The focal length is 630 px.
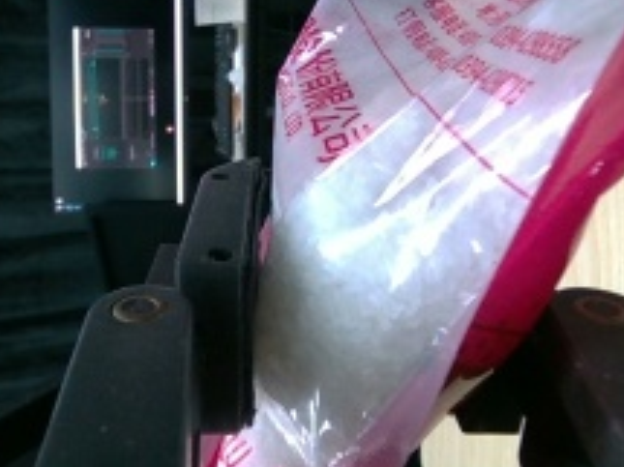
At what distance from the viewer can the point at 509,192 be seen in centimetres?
7.0

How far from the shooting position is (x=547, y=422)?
0.08 m

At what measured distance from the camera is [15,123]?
2063 millimetres

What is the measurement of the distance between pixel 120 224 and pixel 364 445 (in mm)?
1813

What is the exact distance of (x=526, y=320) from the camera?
2.95 inches

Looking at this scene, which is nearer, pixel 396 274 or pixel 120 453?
pixel 120 453

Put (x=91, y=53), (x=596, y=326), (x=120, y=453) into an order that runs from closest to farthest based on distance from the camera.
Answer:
1. (x=120, y=453)
2. (x=596, y=326)
3. (x=91, y=53)

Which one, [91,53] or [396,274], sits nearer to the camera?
[396,274]

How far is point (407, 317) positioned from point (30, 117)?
2.24 metres

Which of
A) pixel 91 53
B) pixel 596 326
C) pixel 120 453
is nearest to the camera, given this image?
pixel 120 453

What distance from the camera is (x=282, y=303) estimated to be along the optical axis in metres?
0.09

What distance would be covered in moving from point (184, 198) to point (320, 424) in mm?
1746

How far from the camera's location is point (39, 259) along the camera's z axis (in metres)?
2.16

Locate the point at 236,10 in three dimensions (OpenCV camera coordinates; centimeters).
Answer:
(-16.5, -48.7, 134.6)

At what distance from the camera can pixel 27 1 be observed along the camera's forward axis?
198.5cm

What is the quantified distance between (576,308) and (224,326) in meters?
0.04

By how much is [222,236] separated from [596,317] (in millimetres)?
50

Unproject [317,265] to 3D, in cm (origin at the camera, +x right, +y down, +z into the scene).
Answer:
(0.1, 0.4, 8.7)

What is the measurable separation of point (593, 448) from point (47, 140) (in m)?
2.25

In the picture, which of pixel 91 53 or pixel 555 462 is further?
pixel 91 53

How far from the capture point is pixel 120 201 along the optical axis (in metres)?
1.78

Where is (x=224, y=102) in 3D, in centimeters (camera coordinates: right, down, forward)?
(-22.2, -33.2, 157.8)

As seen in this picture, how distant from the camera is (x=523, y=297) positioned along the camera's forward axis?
72 mm
